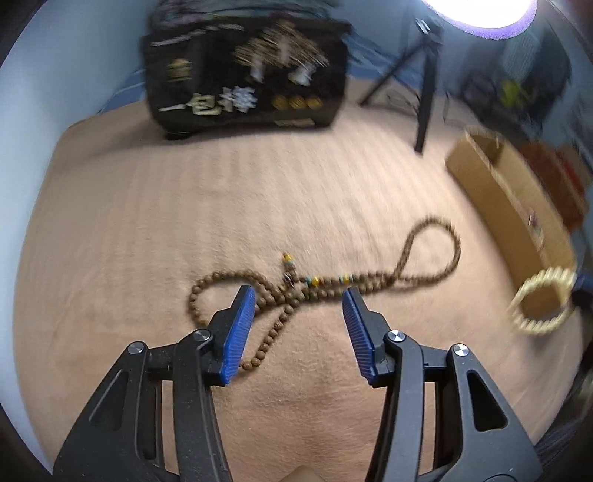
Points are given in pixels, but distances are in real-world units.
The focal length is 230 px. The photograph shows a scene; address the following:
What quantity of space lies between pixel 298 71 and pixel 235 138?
108mm

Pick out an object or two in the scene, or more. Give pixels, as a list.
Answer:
- long brown bead necklace (326, 284)

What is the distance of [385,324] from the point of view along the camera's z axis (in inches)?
3.18

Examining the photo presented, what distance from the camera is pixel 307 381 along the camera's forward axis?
0.132 metres

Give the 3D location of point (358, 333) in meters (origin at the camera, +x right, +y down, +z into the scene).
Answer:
(0.024, 0.038, 0.080)

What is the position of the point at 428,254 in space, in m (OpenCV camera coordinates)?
(0.125, 0.020, 0.191)

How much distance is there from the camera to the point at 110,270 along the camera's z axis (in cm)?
15.1

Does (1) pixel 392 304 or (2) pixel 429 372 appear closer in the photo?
(2) pixel 429 372

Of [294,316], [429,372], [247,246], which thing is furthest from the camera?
[247,246]

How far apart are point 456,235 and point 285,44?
27.5cm

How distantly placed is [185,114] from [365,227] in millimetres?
234

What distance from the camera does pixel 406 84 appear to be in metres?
0.463

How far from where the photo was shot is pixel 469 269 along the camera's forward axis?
7.32 inches

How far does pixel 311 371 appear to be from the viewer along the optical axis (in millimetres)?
136

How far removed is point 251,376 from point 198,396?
100 millimetres

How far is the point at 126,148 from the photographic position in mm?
229

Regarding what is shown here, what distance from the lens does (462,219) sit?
22.0cm
